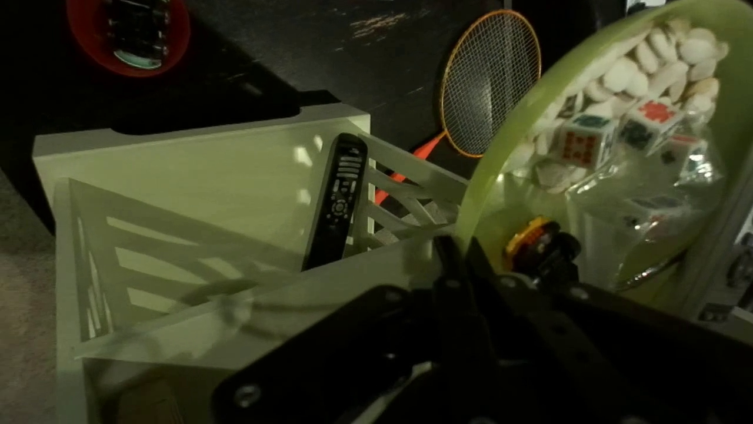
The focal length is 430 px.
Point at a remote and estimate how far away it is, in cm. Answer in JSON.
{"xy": [349, 153], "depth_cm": 62.3}
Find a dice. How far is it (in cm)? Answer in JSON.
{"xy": [581, 149], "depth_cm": 16.2}
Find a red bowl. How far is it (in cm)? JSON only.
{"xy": [95, 36], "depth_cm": 49.2}
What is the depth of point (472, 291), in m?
0.13
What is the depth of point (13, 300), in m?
0.92
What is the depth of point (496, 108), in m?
0.93
